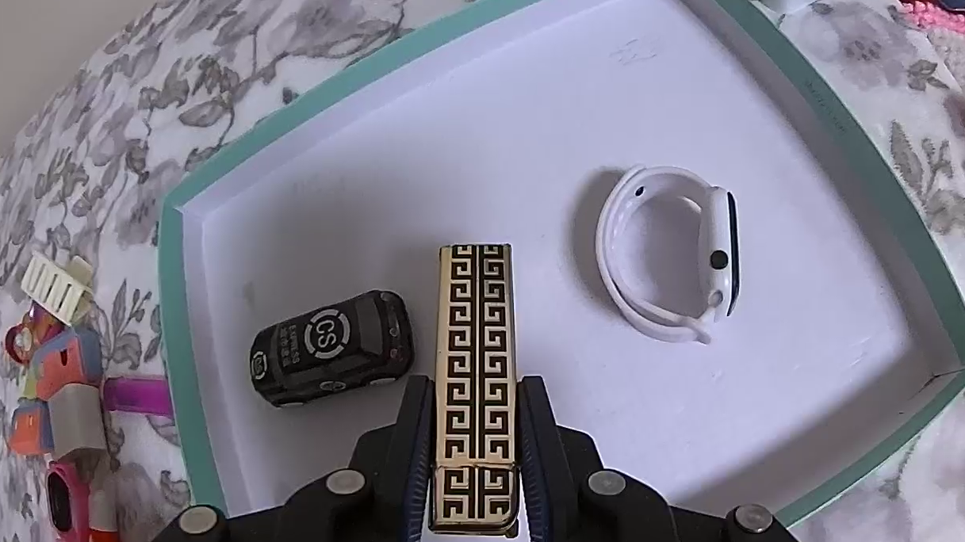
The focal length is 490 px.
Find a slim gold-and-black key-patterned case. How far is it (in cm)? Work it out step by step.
Pixel: (474, 386)
Opposite edges: (436, 388), (516, 391)
Span in the image = √((516 − 436)² + (391 − 388)²) = 80 px
Physical span ≈ 2.0 cm
Depth = focal length × physical span / span in the image = 490 × 2.0 / 80 = 12.2 cm
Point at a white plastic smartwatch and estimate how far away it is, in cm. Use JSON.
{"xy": [671, 255], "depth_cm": 16.8}
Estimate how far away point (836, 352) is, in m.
0.137
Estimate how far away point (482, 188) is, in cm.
19.9
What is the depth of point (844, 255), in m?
0.146
